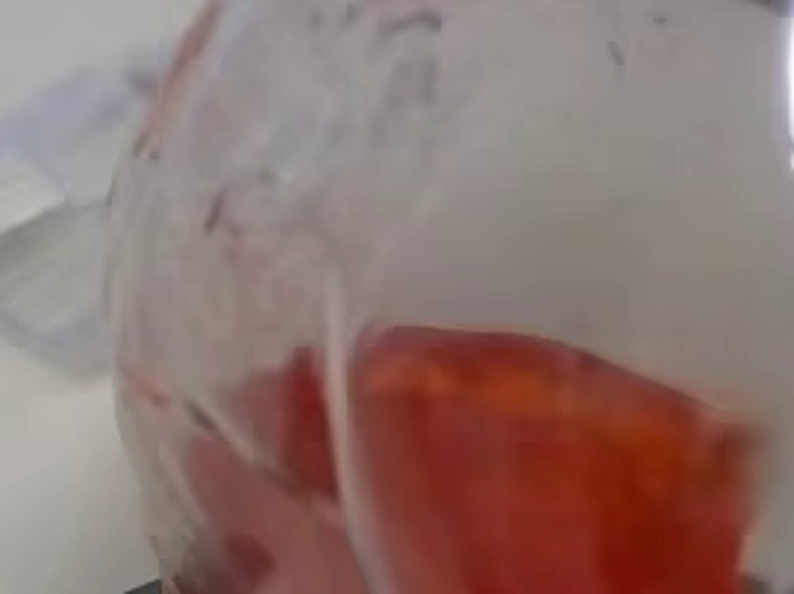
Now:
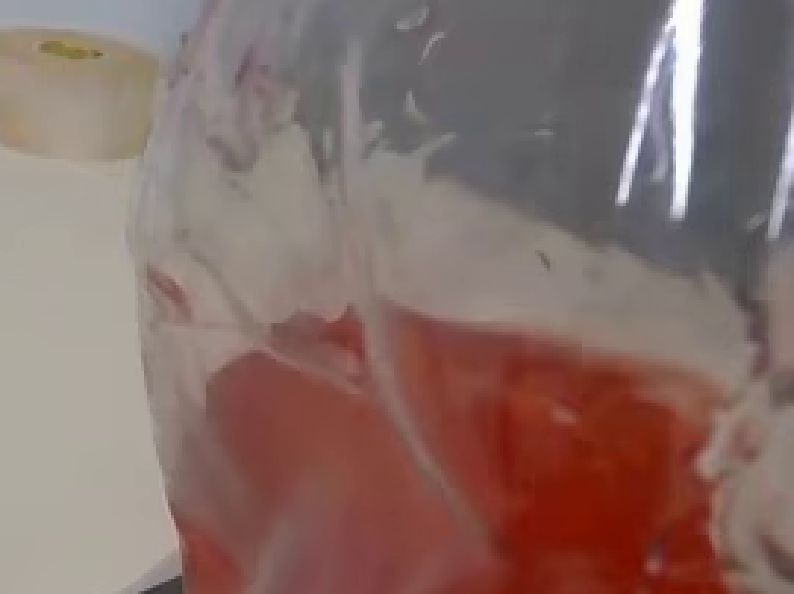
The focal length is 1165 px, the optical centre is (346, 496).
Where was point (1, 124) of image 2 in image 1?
out of view
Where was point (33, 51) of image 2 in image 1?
out of view
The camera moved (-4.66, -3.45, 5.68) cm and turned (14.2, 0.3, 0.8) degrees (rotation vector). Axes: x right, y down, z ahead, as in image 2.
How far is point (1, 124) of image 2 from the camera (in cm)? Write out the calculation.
Same point in image 1: out of view, so can't triangulate
Depth ≈ 63.8 cm
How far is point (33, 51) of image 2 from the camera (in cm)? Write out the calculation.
Same point in image 1: out of view, so can't triangulate
Depth ≈ 63.6 cm
